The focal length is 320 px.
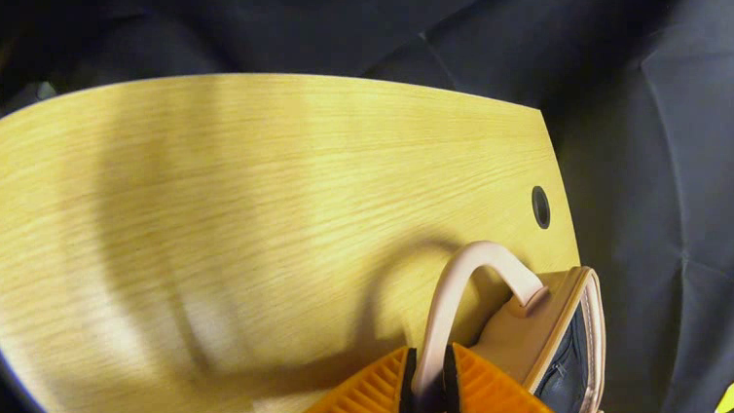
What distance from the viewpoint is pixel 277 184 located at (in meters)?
0.11

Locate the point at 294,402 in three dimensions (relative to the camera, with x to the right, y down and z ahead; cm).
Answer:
(-3.4, 8.4, 9.5)

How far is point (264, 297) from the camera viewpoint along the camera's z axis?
0.10 metres

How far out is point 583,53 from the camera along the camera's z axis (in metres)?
0.29

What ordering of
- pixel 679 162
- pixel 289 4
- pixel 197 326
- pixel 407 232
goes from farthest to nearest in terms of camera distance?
pixel 289 4 > pixel 679 162 > pixel 407 232 > pixel 197 326

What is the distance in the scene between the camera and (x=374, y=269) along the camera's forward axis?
131 mm

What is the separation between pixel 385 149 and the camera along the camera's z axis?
5.79 inches

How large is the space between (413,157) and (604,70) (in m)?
0.34

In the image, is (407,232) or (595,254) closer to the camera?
(407,232)

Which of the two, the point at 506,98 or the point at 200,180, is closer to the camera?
the point at 200,180

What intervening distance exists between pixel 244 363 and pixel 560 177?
41.5 centimetres

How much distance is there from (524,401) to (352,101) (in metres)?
0.15

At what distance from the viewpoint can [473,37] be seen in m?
0.37

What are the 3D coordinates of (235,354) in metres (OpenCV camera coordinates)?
(-0.049, 0.055, 0.089)

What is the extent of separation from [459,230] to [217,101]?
0.15 meters

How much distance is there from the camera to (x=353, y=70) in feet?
1.48

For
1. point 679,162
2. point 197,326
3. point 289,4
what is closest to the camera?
point 197,326

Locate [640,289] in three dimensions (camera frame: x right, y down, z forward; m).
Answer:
(0.383, 0.137, 0.297)

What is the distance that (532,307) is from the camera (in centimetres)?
15.0

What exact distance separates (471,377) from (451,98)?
7.44 inches

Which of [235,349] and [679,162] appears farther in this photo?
[679,162]

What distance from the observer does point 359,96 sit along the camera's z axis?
0.14m

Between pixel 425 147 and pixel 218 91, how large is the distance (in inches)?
4.45
